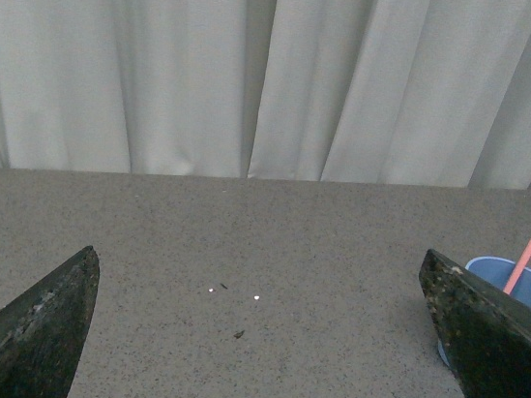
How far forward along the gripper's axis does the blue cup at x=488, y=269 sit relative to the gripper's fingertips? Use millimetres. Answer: Approximately 205 millimetres.
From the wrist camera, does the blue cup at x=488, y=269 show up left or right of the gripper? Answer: Right.
